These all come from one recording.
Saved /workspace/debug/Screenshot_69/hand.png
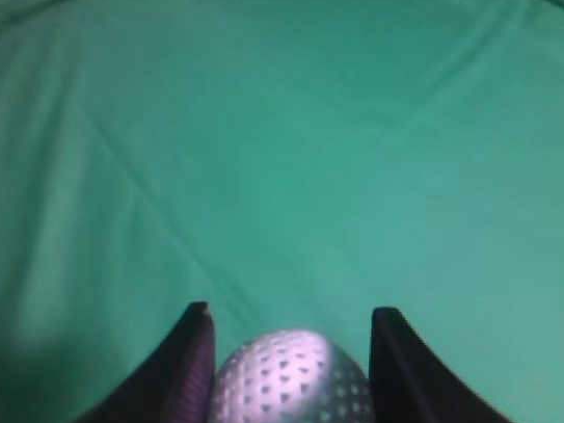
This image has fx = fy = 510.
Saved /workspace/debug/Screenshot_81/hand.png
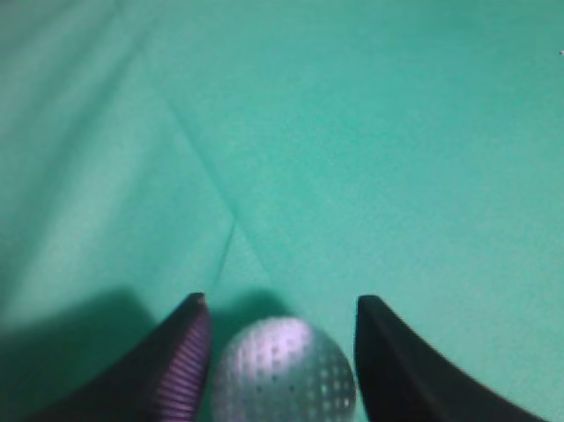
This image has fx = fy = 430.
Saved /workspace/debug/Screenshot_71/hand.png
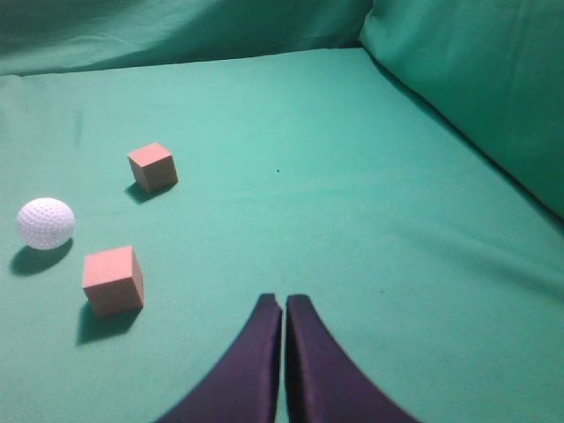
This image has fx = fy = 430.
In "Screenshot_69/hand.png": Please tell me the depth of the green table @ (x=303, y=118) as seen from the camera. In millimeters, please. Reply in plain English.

The z-distance from the camera to the green table @ (x=303, y=118) is 439 mm.

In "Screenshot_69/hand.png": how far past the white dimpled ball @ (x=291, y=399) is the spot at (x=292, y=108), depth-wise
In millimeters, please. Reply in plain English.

The front-to-back separation from the white dimpled ball @ (x=291, y=399) back to the spot at (x=292, y=108) is 348 mm.

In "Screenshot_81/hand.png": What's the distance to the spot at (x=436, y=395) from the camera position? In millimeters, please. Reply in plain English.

Judging by eye, the spot at (x=436, y=395) is 70 mm from the camera.

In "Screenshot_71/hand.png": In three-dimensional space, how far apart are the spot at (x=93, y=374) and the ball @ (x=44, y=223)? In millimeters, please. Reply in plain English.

The ball @ (x=44, y=223) lies at a distance from the spot at (x=93, y=374) of about 126 mm.

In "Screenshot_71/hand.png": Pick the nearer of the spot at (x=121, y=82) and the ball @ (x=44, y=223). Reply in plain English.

Of the spot at (x=121, y=82) and the ball @ (x=44, y=223), the lower depth value goes to the ball @ (x=44, y=223).

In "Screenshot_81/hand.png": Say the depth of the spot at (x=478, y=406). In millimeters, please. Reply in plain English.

The spot at (x=478, y=406) has a depth from the camera of 67 mm.

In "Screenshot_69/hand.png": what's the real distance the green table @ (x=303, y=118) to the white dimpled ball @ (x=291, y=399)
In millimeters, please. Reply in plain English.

The white dimpled ball @ (x=291, y=399) lies at a distance from the green table @ (x=303, y=118) of about 358 mm.

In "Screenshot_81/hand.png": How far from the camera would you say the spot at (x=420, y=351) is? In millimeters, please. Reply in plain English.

The z-distance from the camera to the spot at (x=420, y=351) is 85 mm.

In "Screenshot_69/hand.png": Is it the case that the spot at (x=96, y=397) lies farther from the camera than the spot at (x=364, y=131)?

No.

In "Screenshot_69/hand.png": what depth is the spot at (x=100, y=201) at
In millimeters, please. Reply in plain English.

The camera is separated from the spot at (x=100, y=201) by 420 mm.

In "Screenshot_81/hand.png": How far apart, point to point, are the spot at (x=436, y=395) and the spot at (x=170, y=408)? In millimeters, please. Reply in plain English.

distance from the spot at (x=436, y=395) to the spot at (x=170, y=408) is roughly 46 mm

